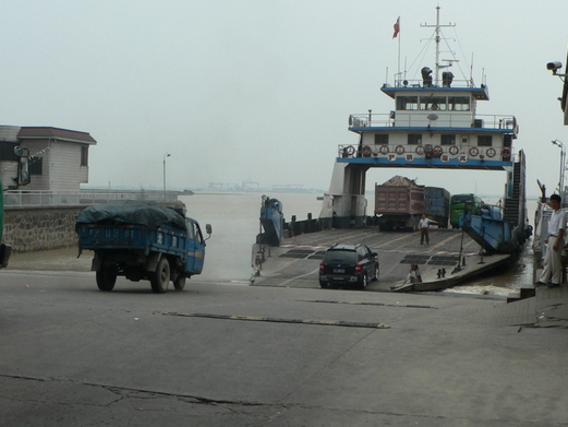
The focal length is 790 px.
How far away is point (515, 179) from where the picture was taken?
156 ft

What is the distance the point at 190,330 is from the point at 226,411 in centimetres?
380

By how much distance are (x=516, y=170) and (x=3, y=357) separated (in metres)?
44.3

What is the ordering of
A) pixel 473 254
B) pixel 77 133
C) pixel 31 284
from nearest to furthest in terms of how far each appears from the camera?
pixel 31 284
pixel 473 254
pixel 77 133

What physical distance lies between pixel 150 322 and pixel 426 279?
58.2 feet

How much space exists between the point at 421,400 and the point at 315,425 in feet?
3.84

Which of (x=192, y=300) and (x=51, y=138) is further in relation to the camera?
(x=51, y=138)

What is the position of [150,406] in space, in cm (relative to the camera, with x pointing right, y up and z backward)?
(-110, -159, -655)

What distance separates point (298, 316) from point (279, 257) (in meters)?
20.3

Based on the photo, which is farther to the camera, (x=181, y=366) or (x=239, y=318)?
(x=239, y=318)

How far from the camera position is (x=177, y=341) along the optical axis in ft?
30.9

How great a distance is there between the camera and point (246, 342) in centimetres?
938

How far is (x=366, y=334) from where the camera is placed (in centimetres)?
1005

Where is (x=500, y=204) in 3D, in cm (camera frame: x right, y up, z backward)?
(1524, 61, -5506)

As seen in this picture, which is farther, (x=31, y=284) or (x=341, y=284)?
(x=341, y=284)

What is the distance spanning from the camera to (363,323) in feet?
36.3

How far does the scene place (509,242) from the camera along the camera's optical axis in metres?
35.0

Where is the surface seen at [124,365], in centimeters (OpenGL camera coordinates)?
(-161, -153, -805)

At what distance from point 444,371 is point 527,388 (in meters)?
0.96

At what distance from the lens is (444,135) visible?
52984 mm

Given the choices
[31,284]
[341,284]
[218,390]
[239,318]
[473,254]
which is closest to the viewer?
[218,390]

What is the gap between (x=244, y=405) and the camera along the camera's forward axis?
659cm

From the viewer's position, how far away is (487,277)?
3001 centimetres
